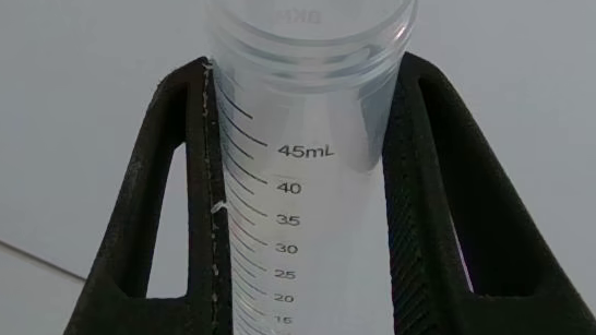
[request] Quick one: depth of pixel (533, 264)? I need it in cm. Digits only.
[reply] 11.5
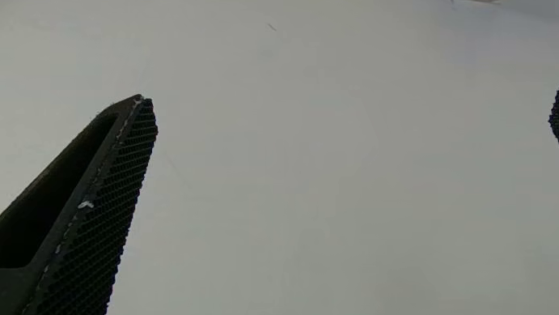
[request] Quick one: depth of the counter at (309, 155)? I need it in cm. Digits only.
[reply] 31.2
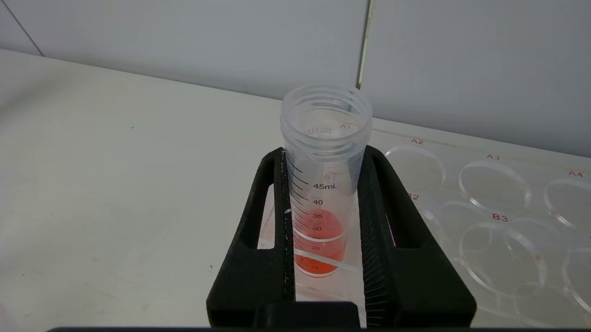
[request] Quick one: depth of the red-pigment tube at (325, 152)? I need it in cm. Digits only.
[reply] 12.3
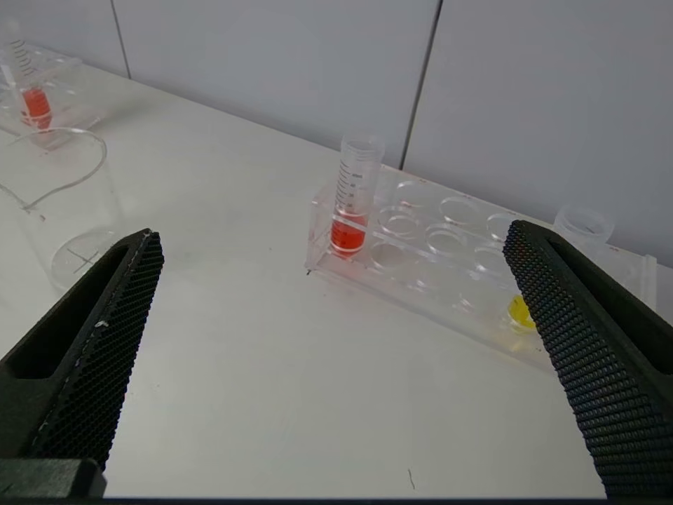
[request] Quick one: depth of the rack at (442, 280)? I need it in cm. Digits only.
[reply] 39.3
